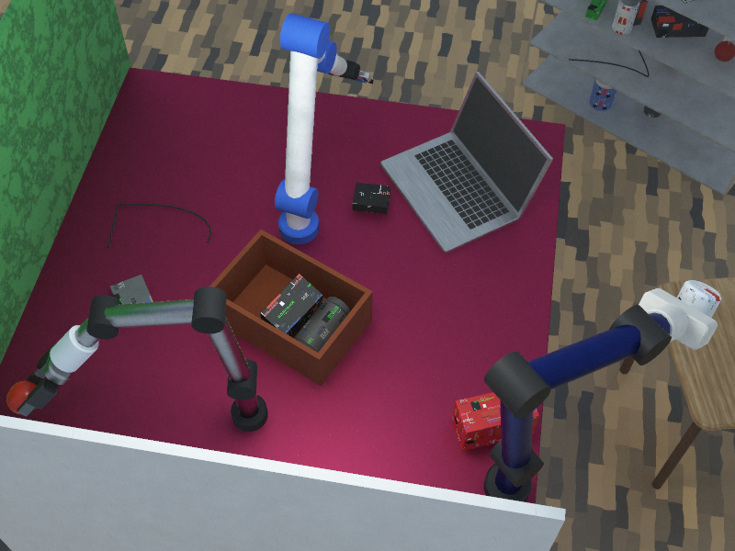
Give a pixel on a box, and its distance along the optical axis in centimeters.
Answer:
[292,306], 205.4 centimeters

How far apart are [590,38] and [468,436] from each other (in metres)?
2.106

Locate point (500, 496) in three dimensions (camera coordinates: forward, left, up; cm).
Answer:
(191.4, -26.3, -43.7)

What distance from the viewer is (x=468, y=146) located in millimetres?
2430

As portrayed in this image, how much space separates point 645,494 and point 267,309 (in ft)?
4.578

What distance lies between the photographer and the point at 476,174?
240.1 centimetres

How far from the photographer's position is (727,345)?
256.4cm

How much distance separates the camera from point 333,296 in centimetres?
217.7

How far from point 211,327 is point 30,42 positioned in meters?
0.808

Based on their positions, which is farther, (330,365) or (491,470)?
(330,365)

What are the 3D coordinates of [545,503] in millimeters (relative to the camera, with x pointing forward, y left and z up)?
(2797, -514, -660)

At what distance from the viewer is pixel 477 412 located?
1953 millimetres

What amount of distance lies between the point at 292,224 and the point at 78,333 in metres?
0.618

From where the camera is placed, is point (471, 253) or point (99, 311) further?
point (471, 253)

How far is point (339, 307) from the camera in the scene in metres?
2.119

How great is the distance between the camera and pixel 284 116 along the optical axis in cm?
252.1

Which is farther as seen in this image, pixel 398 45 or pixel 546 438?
pixel 398 45

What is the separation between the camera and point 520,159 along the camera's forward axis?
2275 mm
